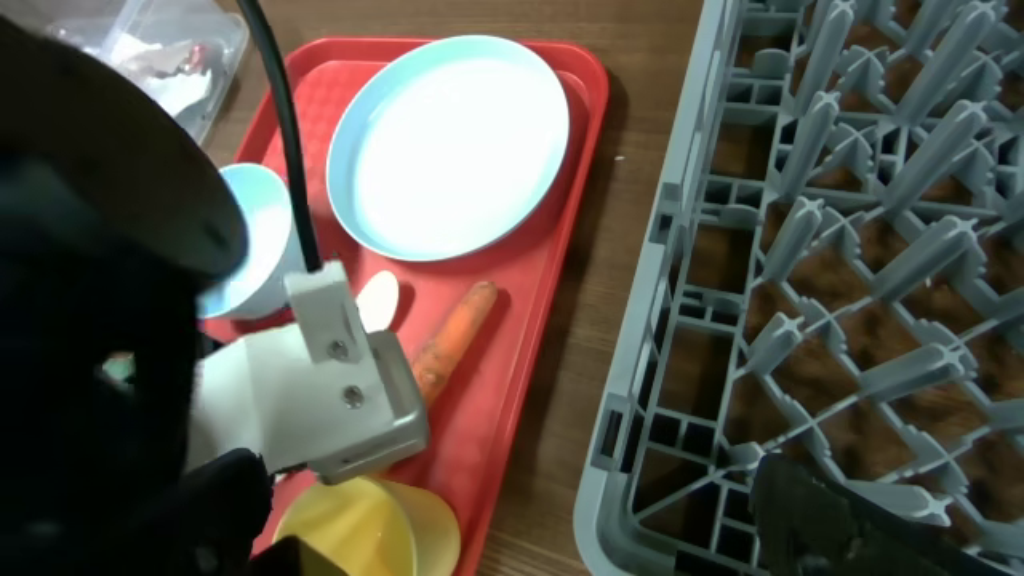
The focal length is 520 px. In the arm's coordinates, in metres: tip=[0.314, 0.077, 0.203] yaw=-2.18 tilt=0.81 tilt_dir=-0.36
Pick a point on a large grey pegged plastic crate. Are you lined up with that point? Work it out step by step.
Large grey pegged plastic crate: pixel (940, 133)
Where the gripper would land if lowered straight down: (583, 475)
Gap right in the image ≈ 0.158 m
Gap up in the image ≈ 0.140 m
Image right, in the arm's axes = (cos(yaw), sin(yaw)) = (cos(-2.18), sin(-2.18)) = (-0.572, -0.820)
Image up, in the arm's axes = (-sin(yaw), cos(yaw)) = (0.820, -0.572)
Move = gap right × image right + gap up × image up = 0.158 × (-0.572, -0.820) + 0.140 × (0.820, -0.572) = (0.024, -0.210) m
Goal = tip + move = (0.314, 0.077) + (0.024, -0.210) = (0.338, -0.133) m
Length of the move = √(0.024² + (-0.210)²) = 0.211 m
Lined up (within 0.02 m)? 0.211 ≥ 0.02, so no
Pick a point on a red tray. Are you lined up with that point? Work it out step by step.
Red tray: pixel (474, 413)
Where the gripper would land if lowered straight down: (583, 475)
Gap right in the image ≈ -0.076 m
Gap up in the image ≈ 0.036 m
Image right, in the arm's axes = (cos(yaw), sin(yaw)) = (cos(-2.18), sin(-2.18)) = (-0.572, -0.820)
Image up, in the arm's axes = (-sin(yaw), cos(yaw)) = (0.820, -0.572)
Move = gap right × image right + gap up × image up = -0.076 × (-0.572, -0.820) + 0.036 × (0.820, -0.572) = (0.073, 0.042) m
Goal = tip + move = (0.314, 0.077) + (0.073, 0.042) = (0.387, 0.119) m
Length of the move = √(0.073² + 0.042²) = 0.084 m
Lined up (within 0.02 m)? 0.084 ≥ 0.02, so no
